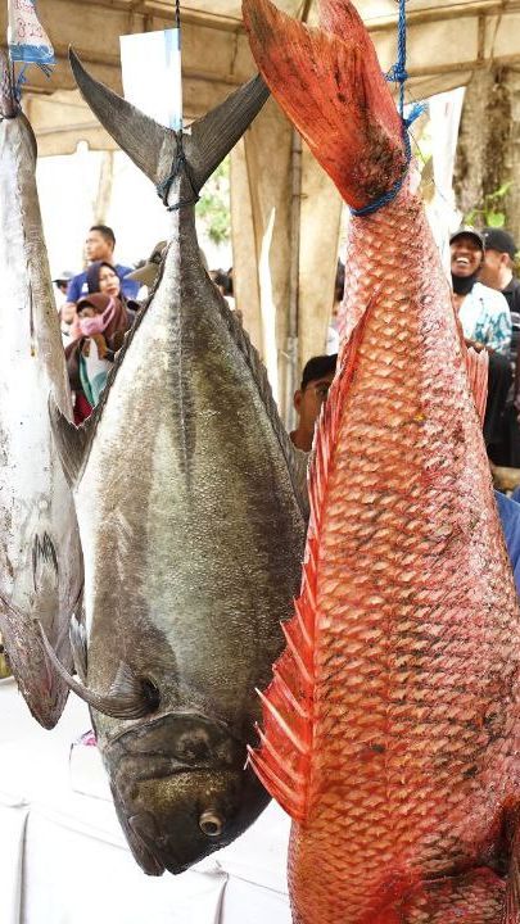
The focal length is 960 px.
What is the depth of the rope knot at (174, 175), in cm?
136.2
